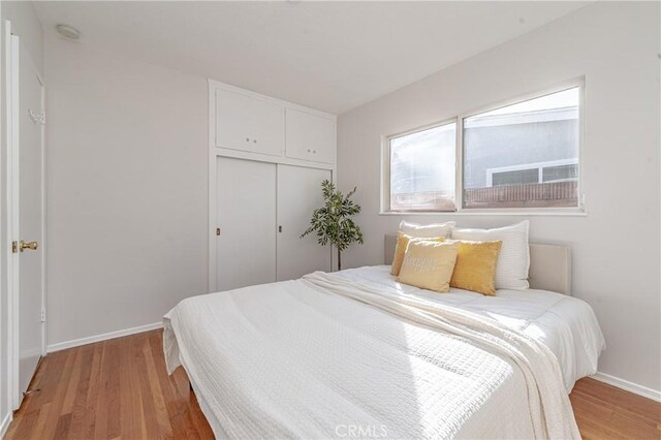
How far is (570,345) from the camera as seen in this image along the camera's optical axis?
1.45 m

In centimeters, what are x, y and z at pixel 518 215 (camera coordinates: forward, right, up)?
(230, 151, 4)

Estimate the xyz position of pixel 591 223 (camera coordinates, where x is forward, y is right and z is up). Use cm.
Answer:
(197, 179, -2)

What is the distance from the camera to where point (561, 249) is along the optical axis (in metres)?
2.01

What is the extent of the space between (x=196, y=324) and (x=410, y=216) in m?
2.39

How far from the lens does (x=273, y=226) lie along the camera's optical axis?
3684 millimetres

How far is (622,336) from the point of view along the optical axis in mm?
1859

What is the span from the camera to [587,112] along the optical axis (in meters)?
1.99

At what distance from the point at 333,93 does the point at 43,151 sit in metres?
2.74

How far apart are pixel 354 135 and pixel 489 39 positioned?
1.85 metres

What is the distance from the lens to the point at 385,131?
3459 millimetres

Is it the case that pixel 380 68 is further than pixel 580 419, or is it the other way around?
pixel 380 68

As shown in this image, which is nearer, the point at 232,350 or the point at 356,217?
the point at 232,350

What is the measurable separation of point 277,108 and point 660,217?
11.5ft

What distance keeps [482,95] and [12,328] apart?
3647mm

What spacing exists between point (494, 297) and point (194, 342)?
69.5 inches

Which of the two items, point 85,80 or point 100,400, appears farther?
point 85,80

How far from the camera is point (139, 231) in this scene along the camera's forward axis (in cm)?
272

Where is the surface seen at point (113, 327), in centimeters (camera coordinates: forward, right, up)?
(259, -197, -98)

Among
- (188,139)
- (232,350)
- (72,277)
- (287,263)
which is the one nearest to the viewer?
(232,350)

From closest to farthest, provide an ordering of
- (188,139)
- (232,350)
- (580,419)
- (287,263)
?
(232,350)
(580,419)
(188,139)
(287,263)

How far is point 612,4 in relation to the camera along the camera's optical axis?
1.87 meters

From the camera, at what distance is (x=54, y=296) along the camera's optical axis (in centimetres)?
234
